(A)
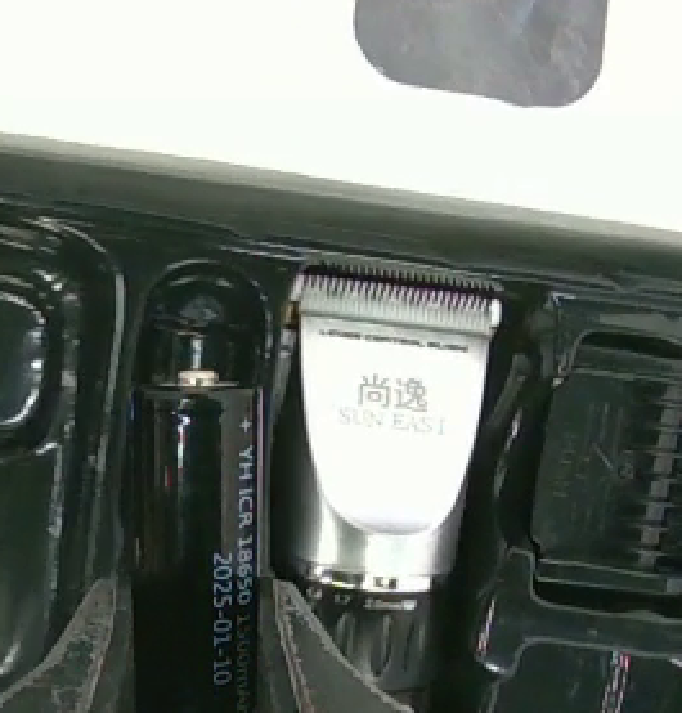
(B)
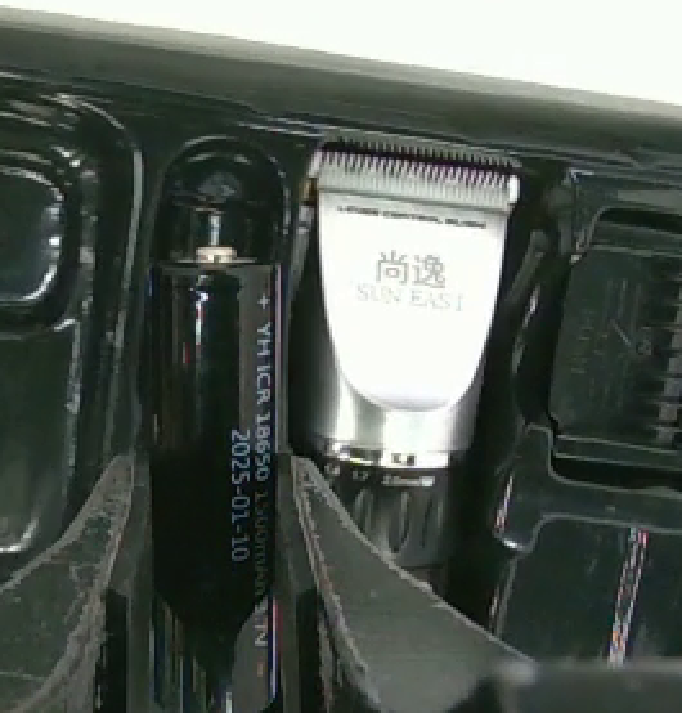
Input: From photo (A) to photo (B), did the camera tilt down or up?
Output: down
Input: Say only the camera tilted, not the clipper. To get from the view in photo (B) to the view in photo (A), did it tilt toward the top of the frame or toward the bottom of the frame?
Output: toward the top of the frame
